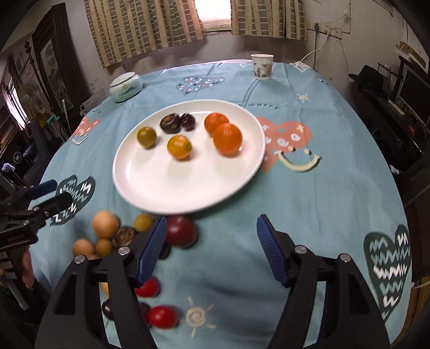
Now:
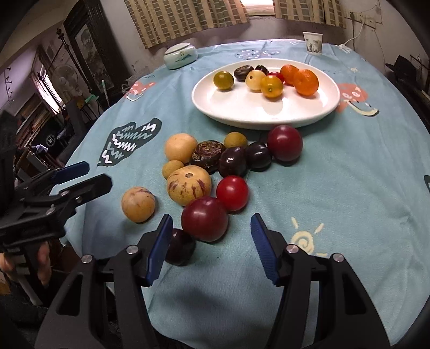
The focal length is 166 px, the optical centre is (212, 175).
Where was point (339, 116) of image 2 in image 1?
[263, 178]
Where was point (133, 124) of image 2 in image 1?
[75, 178]
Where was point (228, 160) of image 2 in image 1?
hidden
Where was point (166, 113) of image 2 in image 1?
[100, 170]
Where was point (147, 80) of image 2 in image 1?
[93, 116]
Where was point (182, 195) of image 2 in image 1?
hidden
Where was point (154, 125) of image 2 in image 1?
[89, 186]
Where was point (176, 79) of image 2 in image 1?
[115, 120]
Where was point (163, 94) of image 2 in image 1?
[102, 141]
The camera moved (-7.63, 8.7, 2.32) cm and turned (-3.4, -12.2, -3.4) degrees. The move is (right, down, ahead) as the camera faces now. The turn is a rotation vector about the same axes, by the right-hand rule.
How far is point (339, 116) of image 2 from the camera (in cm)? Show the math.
In image 1: (263, 178)
Lens distortion: too large to triangulate
Depth ≈ 18.5 cm
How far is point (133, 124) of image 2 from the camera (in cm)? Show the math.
In image 1: (75, 178)
Lens distortion: too large to triangulate
Depth ≈ 33.1 cm
